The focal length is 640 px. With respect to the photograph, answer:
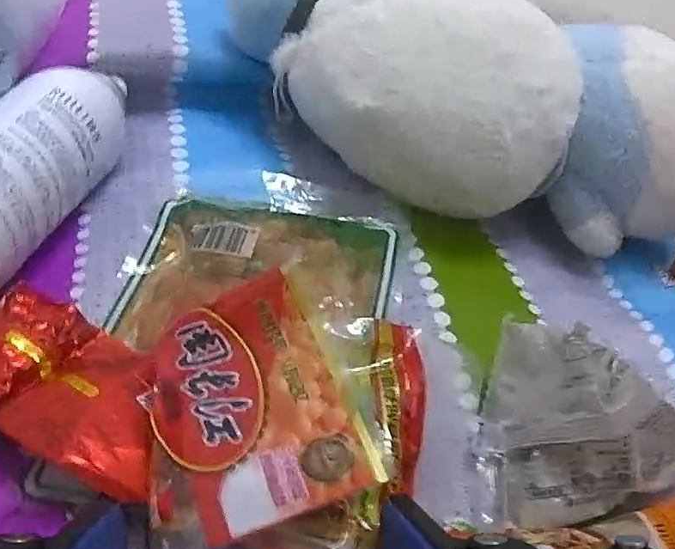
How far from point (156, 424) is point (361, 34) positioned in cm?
18.2

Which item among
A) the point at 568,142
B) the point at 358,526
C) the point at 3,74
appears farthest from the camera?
the point at 568,142

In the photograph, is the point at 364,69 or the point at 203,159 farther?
the point at 203,159

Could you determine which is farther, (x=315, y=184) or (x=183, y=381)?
(x=315, y=184)

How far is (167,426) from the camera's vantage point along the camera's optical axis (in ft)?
0.536

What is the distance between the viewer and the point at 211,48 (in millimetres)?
313

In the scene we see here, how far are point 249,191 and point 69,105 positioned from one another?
0.088 meters

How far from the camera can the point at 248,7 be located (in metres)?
0.299

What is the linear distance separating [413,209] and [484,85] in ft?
0.229

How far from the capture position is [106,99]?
0.854ft

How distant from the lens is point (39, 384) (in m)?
0.178

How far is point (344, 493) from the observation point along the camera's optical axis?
0.470 ft

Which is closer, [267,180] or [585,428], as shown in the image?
[585,428]

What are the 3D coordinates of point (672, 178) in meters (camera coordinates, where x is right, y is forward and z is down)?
(0.161, 0.277, -0.050)

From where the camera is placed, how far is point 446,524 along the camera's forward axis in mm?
192

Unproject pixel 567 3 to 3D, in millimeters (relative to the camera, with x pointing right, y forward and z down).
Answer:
(185, 457, -217)

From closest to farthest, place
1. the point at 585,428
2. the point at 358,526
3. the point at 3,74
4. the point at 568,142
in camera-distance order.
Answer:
the point at 358,526
the point at 585,428
the point at 3,74
the point at 568,142

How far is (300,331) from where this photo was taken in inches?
6.93

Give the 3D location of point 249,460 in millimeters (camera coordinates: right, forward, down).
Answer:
(-21, 152, 46)

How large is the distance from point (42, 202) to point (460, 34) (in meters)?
0.180

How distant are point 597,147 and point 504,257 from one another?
6.9 cm

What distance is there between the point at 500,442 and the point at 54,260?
180mm

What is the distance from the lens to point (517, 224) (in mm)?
318
